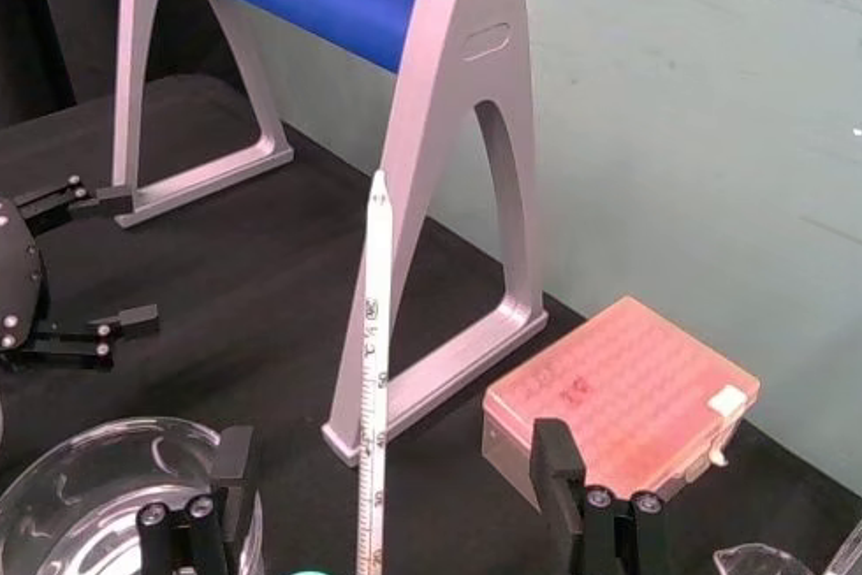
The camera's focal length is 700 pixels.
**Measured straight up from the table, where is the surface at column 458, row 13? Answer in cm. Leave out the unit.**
23.7

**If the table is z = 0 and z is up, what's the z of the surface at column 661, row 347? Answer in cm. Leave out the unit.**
5.4

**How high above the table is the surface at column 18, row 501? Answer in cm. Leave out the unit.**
11.2

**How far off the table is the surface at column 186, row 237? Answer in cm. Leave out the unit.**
0.0

